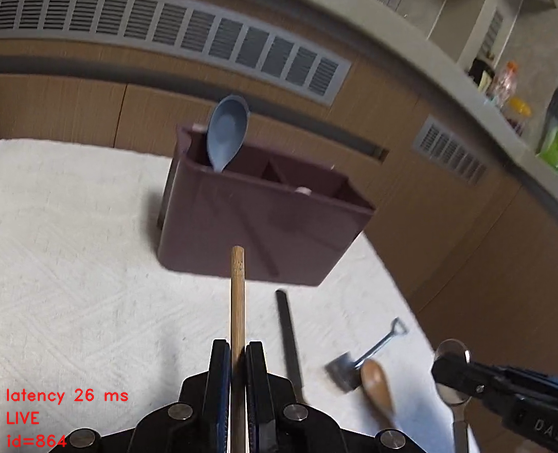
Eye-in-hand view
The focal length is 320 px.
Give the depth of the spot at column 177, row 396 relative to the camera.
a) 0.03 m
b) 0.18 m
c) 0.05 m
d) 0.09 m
b)
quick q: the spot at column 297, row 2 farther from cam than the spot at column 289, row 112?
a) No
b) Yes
a)
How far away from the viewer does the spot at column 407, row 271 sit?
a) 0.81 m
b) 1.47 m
a)
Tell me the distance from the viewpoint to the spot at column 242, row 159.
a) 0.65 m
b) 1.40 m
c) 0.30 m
c)
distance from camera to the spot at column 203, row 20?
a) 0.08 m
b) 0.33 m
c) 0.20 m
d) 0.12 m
b)
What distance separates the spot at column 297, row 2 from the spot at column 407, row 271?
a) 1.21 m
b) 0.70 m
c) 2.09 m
b)
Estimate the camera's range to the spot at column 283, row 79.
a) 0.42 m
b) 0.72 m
a)
